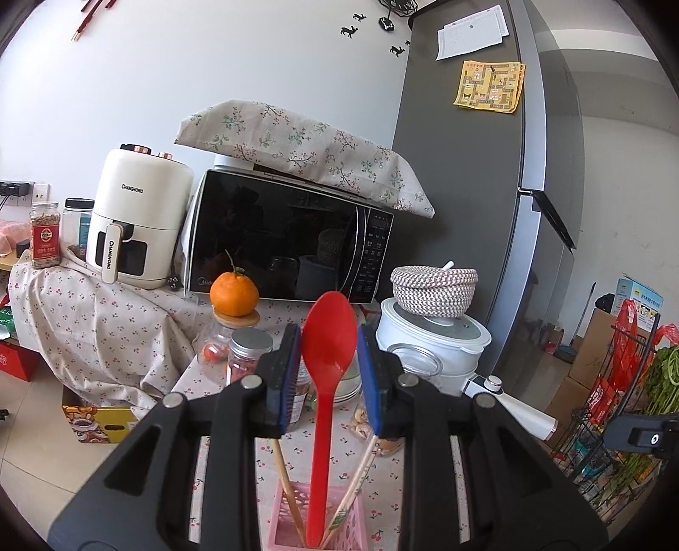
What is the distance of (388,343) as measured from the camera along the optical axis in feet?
1.415

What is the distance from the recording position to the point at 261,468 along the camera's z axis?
25.4 cm

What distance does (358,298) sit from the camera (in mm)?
643

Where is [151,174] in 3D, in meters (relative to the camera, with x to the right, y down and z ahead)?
(-0.354, -0.184, 0.411)

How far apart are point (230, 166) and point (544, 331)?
1175mm

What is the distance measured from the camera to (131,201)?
0.401 metres

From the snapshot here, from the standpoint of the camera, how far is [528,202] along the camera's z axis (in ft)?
1.515

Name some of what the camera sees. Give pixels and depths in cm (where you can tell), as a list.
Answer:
- pink basket (279,521)
- red spoon (328,360): 11.6 cm

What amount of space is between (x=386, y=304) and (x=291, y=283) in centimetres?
20.6

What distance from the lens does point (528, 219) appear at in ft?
1.517

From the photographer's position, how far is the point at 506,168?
1.674ft

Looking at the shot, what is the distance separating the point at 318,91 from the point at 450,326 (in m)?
0.834

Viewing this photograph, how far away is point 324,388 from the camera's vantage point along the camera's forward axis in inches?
4.43

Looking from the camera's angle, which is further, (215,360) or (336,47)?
(336,47)

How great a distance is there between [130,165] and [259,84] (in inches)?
20.36

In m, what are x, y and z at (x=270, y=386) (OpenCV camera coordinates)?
(-0.018, 0.039, 0.077)

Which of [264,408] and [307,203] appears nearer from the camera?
[264,408]

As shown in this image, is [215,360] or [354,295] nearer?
[215,360]
